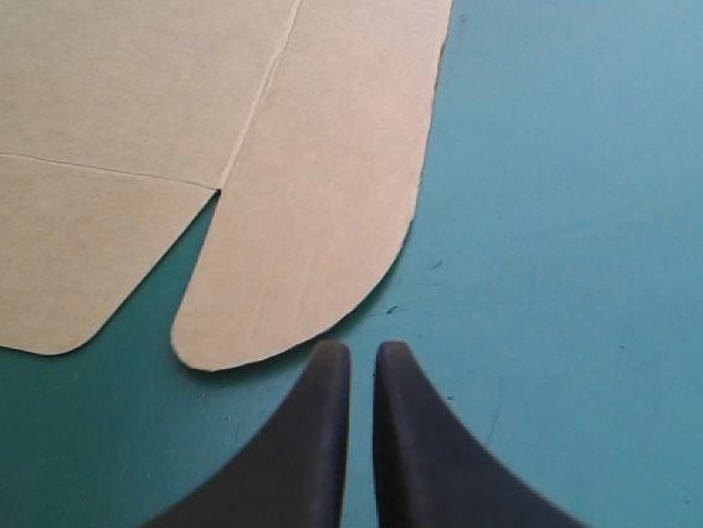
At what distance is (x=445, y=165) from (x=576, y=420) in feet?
0.447

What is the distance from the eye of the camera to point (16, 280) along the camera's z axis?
27.2 cm

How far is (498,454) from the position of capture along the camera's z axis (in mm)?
244

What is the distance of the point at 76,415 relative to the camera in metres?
0.247

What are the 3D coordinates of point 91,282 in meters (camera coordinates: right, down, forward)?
(-0.114, 0.008, 0.273)

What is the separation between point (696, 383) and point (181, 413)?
211 millimetres

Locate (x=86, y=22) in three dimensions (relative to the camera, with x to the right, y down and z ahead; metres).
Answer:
(-0.153, -0.140, 0.351)

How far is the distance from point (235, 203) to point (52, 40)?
6.15 inches

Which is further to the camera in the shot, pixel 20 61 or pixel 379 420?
pixel 20 61

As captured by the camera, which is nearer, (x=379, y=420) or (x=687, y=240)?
(x=379, y=420)

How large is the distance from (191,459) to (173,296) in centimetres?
7.0

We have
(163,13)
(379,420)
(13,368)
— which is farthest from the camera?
(163,13)

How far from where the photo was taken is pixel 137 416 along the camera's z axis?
0.813ft

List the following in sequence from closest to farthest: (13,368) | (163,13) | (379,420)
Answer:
(379,420) < (13,368) < (163,13)

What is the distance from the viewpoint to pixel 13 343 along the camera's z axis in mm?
259

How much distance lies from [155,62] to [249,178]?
3.83 inches

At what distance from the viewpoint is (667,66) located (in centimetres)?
35.5

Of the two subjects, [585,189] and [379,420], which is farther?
[585,189]

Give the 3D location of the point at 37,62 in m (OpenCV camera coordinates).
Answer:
(-0.172, -0.111, 0.335)

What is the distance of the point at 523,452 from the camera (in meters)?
0.244

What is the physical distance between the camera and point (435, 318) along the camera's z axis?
0.271 metres

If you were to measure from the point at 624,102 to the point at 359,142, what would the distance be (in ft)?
0.501

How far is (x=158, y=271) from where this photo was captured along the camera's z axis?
0.913 feet
